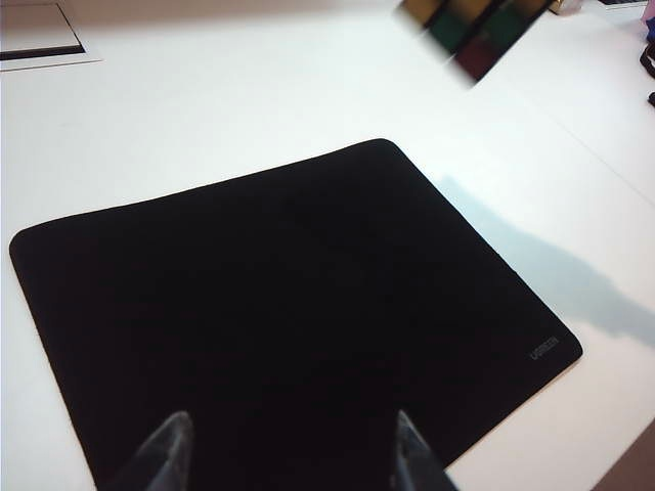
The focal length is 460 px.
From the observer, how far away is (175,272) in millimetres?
345

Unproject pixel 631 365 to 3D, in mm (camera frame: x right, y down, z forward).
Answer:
(259, 104, 408)

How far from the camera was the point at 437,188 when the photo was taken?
48.5 centimetres

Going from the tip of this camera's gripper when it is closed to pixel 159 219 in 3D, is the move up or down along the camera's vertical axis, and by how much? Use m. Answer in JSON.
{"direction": "up", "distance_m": 0.060}

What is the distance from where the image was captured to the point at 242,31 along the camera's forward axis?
571 millimetres

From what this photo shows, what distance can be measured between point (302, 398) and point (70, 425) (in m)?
0.138

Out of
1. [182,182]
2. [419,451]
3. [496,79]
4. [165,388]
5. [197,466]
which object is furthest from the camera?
[496,79]

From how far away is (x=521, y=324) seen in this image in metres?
0.399

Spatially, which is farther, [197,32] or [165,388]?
[197,32]

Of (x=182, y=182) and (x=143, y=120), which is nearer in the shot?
(x=182, y=182)

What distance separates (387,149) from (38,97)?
0.334m

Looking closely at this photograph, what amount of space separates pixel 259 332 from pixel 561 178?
0.418 meters

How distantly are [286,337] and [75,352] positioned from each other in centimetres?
13.5

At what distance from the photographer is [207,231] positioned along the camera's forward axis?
0.375m

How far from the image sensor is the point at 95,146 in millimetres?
401

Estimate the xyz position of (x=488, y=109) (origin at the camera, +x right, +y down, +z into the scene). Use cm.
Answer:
(20.0, -17.9, 61.1)

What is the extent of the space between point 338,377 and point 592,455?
199mm

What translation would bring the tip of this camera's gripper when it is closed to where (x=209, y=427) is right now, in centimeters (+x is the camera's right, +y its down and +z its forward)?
(-6.9, 7.3, 19.2)

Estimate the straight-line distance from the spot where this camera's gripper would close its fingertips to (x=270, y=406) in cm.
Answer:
22.2

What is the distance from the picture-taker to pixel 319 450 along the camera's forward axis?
295 mm

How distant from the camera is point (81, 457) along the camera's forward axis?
0.861ft

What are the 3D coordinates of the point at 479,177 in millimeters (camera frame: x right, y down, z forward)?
(159, -77, 516)

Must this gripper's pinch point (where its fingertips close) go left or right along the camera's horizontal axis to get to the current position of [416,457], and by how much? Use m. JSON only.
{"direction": "right", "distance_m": 0.023}

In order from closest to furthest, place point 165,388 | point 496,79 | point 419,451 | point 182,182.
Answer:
point 419,451, point 165,388, point 182,182, point 496,79

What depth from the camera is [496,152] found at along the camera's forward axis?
0.554 metres

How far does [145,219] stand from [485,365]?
0.953 feet

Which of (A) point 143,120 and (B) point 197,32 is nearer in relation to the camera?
(A) point 143,120
